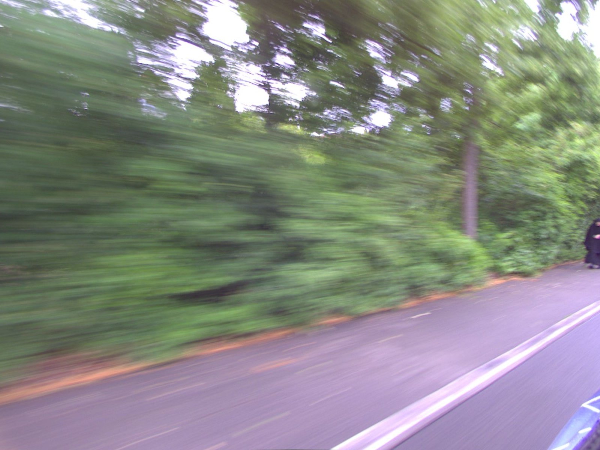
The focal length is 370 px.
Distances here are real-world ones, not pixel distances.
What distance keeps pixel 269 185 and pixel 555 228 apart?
9.05 metres

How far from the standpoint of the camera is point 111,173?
3.52 meters

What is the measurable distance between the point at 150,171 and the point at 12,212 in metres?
1.05

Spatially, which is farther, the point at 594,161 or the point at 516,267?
the point at 594,161

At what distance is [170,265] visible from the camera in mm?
3889

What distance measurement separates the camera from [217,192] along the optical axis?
4039 millimetres

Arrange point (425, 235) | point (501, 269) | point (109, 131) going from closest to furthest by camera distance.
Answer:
point (109, 131) → point (425, 235) → point (501, 269)

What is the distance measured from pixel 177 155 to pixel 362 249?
2.87 metres

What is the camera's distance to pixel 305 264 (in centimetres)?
444

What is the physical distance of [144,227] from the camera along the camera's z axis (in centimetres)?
343

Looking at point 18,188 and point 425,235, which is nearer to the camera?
point 18,188

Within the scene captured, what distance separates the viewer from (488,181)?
10.7m

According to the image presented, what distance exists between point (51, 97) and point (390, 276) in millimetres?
5254

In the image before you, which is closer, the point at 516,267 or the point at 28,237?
the point at 28,237

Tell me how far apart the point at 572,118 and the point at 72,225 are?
1038 centimetres

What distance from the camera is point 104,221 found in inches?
127

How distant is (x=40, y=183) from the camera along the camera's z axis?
115 inches

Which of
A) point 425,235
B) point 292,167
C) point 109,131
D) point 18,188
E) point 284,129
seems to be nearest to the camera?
point 18,188

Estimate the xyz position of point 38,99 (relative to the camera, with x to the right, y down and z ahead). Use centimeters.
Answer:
(-182, -84, 256)

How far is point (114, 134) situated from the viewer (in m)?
3.26

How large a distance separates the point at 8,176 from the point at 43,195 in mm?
262

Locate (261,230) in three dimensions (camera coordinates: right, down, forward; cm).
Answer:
(-47, 6, 455)

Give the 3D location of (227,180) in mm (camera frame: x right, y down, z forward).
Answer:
(-757, -447, 3858)
